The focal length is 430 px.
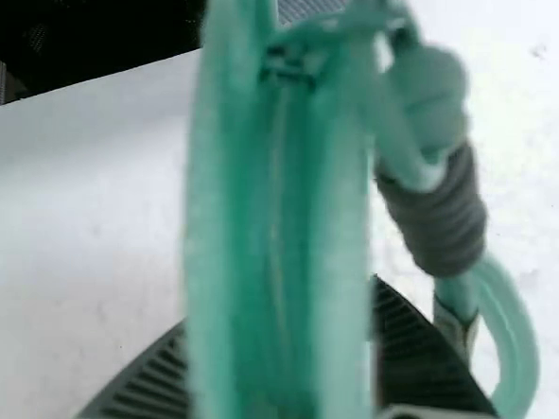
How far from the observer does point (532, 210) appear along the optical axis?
0.288 m

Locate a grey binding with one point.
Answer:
[440,219]

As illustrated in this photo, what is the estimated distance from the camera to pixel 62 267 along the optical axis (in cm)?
29.0

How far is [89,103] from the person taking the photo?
0.397m

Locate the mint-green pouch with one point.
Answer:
[261, 219]

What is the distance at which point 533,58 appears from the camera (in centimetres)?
38.7

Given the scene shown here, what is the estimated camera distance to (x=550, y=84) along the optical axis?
36.4 centimetres

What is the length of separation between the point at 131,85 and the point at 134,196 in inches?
5.55

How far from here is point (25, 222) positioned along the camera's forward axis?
1.040ft

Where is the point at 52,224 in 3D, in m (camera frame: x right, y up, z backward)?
(-0.166, -0.011, -0.314)

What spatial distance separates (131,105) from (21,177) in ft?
0.363

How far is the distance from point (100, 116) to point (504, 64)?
0.365 metres

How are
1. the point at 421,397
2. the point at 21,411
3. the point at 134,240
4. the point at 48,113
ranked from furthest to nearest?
the point at 48,113 → the point at 134,240 → the point at 21,411 → the point at 421,397

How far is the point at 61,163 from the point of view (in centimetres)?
35.3

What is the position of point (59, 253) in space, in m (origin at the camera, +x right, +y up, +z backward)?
(-0.153, -0.030, -0.298)

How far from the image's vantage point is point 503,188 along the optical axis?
301 millimetres

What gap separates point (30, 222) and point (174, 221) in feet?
0.357

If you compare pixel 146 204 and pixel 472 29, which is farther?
pixel 472 29
